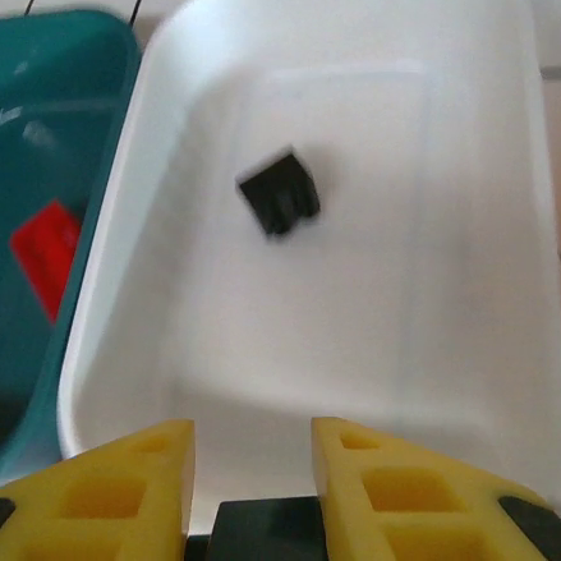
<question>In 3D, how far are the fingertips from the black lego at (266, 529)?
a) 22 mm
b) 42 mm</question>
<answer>a</answer>
